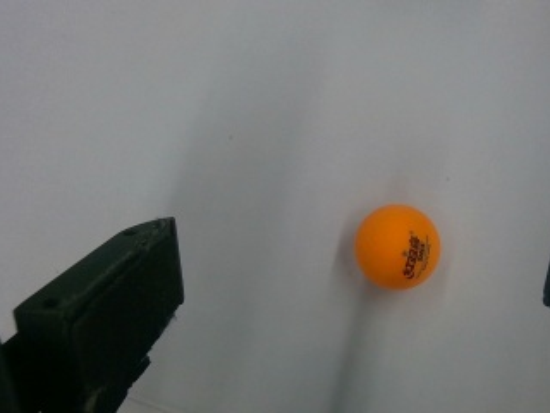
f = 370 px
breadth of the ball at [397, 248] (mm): 39
